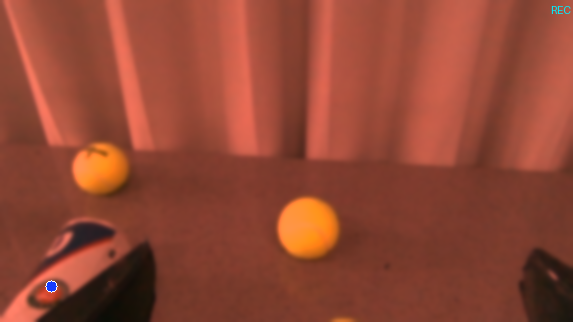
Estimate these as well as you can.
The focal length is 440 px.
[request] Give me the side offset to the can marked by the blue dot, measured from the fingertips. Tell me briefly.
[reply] Estimate: 20.1 centimeters to the left.
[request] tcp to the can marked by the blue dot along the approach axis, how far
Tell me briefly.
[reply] Looks like 17.1 centimeters.
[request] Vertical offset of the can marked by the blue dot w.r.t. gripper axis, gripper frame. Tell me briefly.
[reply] 18.9 centimeters down relative to the gripper axis.
